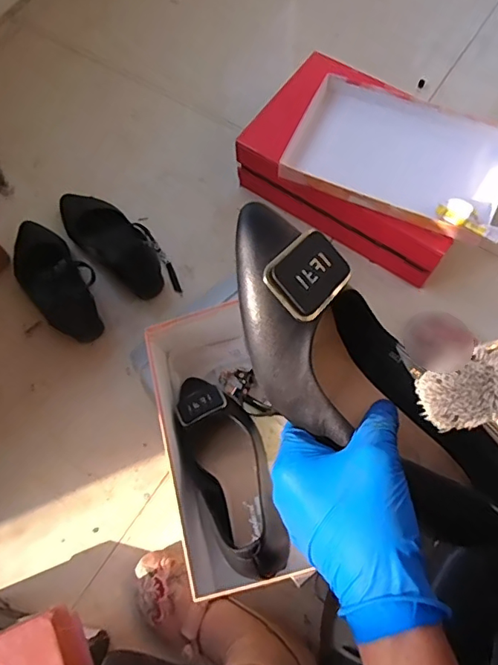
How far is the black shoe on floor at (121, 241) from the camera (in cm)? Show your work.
Endpoints: (63, 195), (181, 293)
Physical size ≈ 23.9 cm
Size in pixels = √((181 − 63)² + (293 − 195)²) = 153 px
Focal length ≈ 510 px
Distance from the camera = focal length × physical size / size in pixels = 510 × 23.9 / 153 = 79.7 cm
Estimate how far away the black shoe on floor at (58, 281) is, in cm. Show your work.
Endpoints: (14, 241), (104, 331)
Physical size ≈ 19.5 cm
Size in pixels = √((104 − 14)² + (331 − 241)²) = 127 px
Distance from the camera = focal length × physical size / size in pixels = 510 × 19.5 / 127 = 78.3 cm
